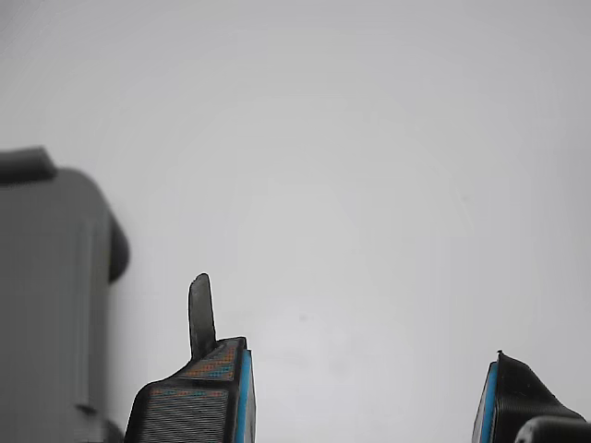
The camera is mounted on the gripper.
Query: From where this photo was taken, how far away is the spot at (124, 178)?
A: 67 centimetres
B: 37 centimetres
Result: B
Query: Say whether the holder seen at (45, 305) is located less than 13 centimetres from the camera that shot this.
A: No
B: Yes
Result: A
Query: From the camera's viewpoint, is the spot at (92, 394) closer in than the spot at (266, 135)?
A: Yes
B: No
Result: A
